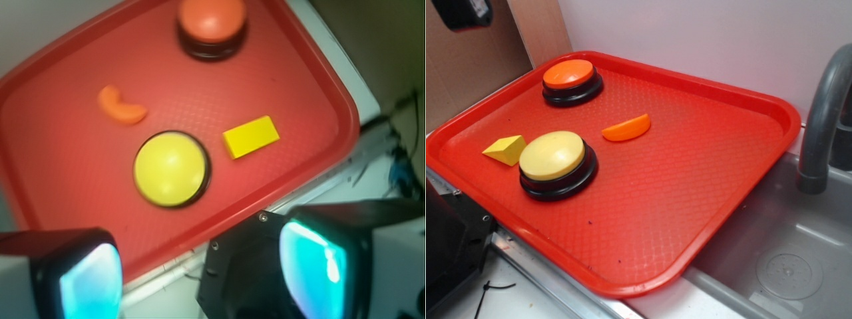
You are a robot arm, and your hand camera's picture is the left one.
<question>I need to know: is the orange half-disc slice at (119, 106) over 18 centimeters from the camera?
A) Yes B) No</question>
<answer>A</answer>
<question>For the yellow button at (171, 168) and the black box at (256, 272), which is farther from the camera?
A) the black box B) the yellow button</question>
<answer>B</answer>
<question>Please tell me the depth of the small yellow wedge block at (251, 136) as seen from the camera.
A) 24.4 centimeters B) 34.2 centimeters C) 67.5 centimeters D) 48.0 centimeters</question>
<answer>A</answer>
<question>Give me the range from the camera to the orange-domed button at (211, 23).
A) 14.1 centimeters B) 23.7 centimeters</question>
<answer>B</answer>
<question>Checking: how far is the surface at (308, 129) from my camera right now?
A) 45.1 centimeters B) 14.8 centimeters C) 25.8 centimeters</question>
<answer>C</answer>
